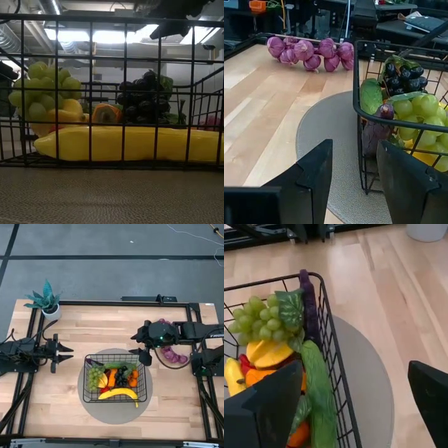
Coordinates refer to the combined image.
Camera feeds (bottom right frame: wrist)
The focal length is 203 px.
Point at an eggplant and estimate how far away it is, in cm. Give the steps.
Position in the image: (310, 305)
Edges: (304, 270), (313, 340)
Apparent size = √((313 - 304)² + (340 - 270)²) = 71 px
True size ≈ 10.6 cm
Distance = focal length · true size / apparent size = 203 · 10.6 / 71 = 30.3 cm
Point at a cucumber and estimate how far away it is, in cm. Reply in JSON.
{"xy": [318, 388], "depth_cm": 26.1}
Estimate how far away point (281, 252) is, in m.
0.526
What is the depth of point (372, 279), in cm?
45.6
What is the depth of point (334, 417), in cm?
25.3
